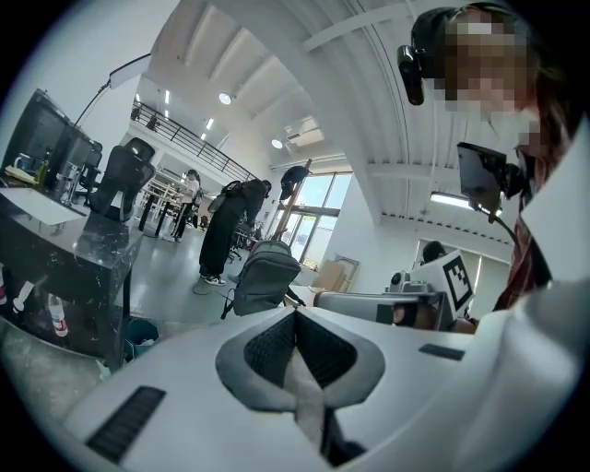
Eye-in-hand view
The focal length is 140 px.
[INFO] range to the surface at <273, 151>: 6.31 m
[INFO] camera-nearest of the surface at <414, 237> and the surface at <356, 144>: The surface at <356, 144>
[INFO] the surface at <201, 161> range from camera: 4.57 m
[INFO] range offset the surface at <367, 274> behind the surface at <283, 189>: 2.39 m
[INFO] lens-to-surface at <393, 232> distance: 3.20 m
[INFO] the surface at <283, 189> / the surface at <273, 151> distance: 6.89 m
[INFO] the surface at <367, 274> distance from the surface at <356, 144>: 2.95 m
